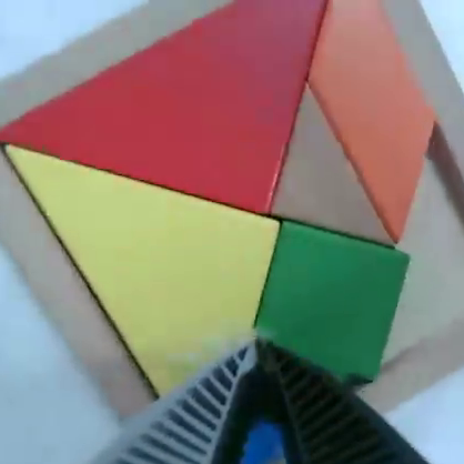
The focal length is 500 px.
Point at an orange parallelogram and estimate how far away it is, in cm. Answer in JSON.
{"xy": [374, 100], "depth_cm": 12.2}
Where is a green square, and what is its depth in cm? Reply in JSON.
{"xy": [330, 301], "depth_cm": 12.4}
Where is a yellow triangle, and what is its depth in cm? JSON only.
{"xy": [159, 255], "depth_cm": 12.0}
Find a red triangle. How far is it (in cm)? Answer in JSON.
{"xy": [191, 111], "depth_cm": 11.8}
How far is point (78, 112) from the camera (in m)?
0.115
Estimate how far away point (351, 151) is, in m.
0.123
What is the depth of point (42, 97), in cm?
11.5
